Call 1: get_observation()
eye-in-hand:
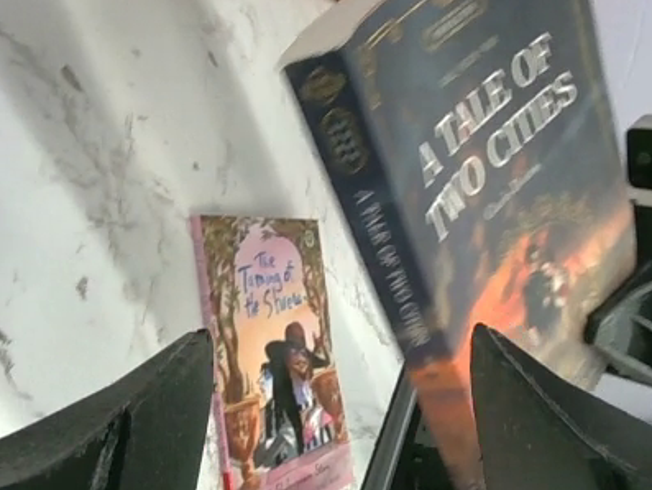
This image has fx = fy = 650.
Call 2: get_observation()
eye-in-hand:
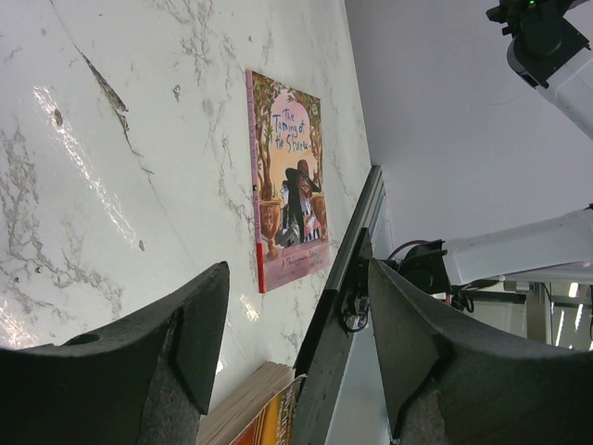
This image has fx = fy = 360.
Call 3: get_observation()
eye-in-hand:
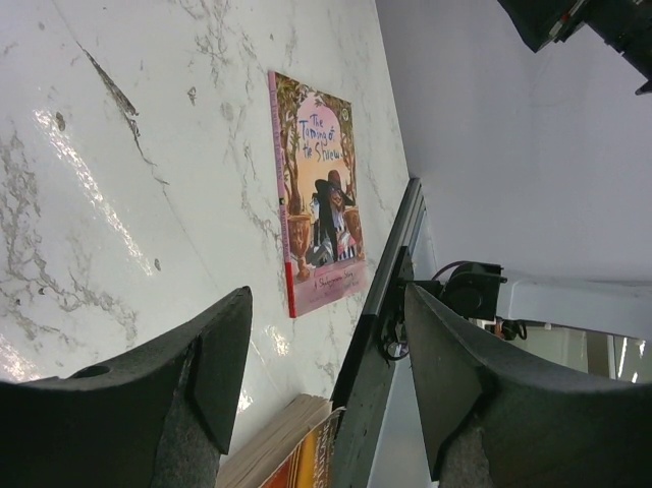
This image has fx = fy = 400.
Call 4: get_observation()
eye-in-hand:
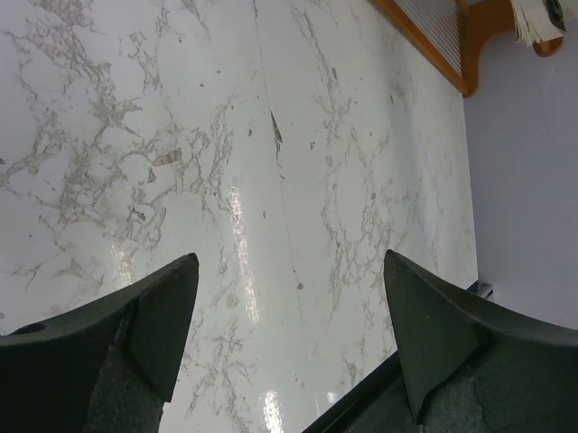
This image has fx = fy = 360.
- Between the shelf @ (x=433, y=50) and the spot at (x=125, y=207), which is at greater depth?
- the shelf @ (x=433, y=50)
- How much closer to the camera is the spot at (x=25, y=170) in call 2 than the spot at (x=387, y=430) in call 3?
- 38.6 centimetres
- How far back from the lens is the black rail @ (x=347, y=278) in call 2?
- approx. 55.3 centimetres
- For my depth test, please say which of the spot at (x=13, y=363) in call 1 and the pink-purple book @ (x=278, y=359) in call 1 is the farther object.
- the pink-purple book @ (x=278, y=359) in call 1
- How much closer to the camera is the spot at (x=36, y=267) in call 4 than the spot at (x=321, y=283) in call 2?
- 25.9 centimetres
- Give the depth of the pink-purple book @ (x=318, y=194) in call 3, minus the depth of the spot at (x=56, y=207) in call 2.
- 19.7 centimetres
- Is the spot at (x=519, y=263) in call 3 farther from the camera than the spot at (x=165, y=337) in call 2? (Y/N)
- Y
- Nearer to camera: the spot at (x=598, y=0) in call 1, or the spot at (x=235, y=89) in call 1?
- the spot at (x=235, y=89) in call 1
